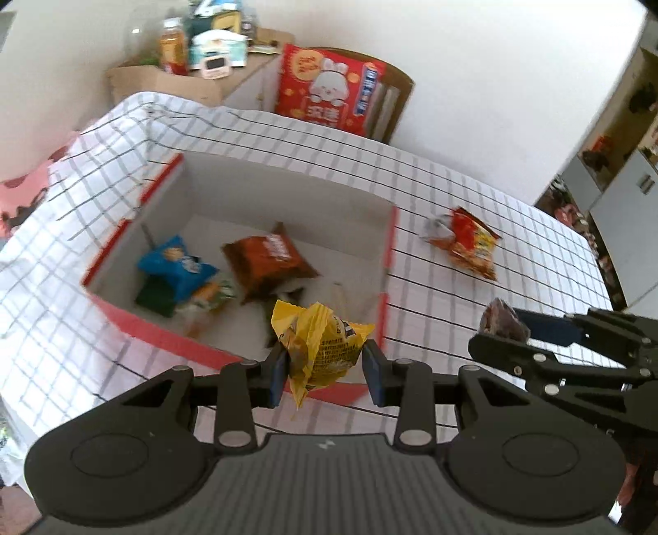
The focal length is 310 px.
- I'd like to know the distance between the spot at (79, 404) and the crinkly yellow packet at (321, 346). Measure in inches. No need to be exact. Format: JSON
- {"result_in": 13}
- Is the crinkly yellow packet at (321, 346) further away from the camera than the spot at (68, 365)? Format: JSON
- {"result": false}
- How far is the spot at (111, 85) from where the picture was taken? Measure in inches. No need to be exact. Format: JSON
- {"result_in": 21}
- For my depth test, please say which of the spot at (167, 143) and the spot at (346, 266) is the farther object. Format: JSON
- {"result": "spot at (167, 143)"}
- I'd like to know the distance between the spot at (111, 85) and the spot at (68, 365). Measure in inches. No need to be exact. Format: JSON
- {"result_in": 27}
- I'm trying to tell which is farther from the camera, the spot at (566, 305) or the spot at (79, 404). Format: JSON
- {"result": "spot at (566, 305)"}
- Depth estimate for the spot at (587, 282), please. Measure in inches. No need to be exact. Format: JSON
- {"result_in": 20}
